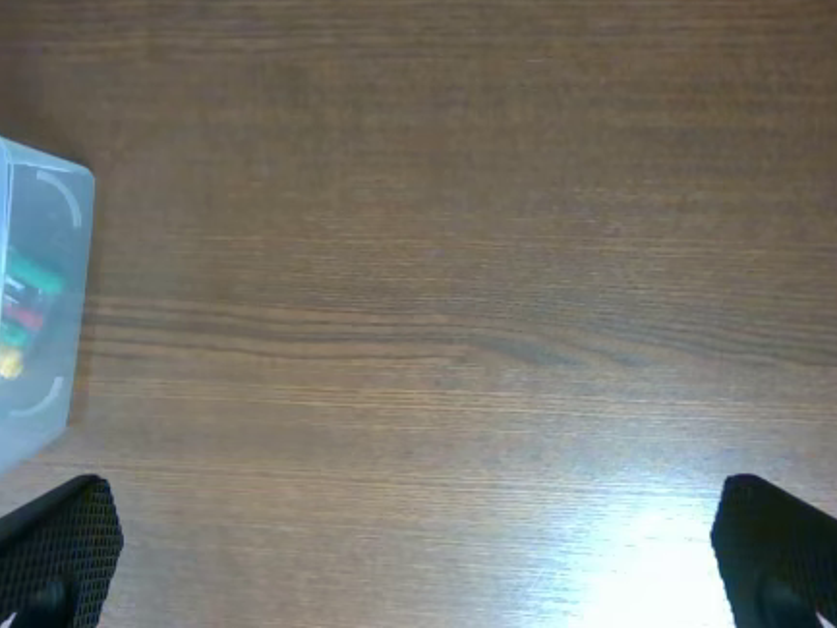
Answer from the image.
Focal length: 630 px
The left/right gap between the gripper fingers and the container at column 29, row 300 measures 8 inches to the left.
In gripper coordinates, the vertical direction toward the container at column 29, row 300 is down.
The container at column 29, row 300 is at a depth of 13 inches.
